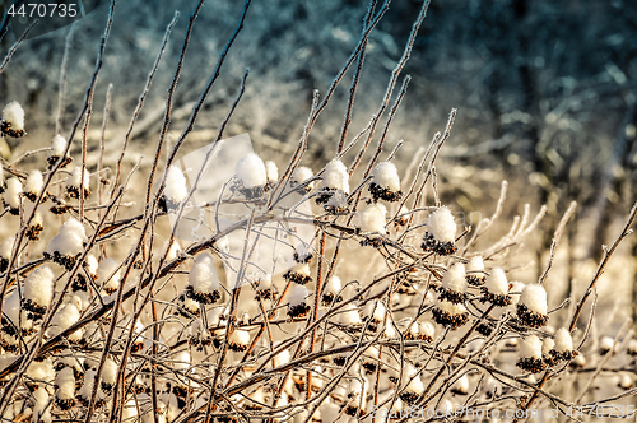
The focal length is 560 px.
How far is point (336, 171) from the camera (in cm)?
74.6
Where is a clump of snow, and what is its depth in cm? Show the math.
Location: (204, 279)
Opposite edges: (201, 254), (205, 302)
Size in pixels = √((205 − 201)² + (302 − 254)²) = 48 px
True size ≈ 6.3 cm
Distance = focal length × true size ÷ size in pixels = 560 × 6.3 ÷ 48 = 73.5 cm
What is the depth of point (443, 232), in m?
0.71
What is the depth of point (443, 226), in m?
0.72
